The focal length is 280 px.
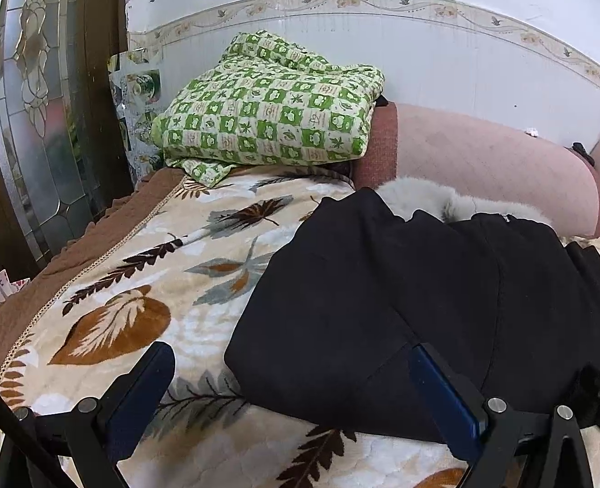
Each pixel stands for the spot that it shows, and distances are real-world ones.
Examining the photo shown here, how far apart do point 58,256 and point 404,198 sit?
60.0 centimetres

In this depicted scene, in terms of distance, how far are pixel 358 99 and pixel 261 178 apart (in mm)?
269

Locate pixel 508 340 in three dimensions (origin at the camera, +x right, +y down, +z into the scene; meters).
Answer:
(0.154, 0.067, 0.155)

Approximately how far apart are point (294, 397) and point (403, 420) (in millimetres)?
79

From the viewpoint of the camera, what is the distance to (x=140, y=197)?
555 millimetres

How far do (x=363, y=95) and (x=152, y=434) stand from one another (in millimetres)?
631

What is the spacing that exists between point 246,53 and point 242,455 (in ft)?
2.941

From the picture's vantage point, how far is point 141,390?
0.242 ft

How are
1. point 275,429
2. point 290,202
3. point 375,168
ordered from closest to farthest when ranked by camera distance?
point 275,429 → point 290,202 → point 375,168

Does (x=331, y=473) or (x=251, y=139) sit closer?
(x=331, y=473)

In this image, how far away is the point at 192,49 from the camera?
776 mm

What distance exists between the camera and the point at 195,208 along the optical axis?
524 mm

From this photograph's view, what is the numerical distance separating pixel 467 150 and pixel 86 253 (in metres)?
0.792

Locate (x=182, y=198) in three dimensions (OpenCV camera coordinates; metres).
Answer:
(-0.249, -0.100, 0.559)

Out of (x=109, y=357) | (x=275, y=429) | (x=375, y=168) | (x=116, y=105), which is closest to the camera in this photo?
(x=275, y=429)

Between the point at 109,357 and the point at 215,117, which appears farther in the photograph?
the point at 215,117

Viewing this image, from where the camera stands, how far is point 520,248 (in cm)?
21.6

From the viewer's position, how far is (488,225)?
25.5 centimetres

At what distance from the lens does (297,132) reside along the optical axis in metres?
0.505

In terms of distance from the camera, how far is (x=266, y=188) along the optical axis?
55.6cm

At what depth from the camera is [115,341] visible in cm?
23.4

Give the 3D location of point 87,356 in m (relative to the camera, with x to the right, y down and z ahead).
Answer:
(-0.230, 0.117, 0.219)

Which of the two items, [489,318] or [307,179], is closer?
[489,318]
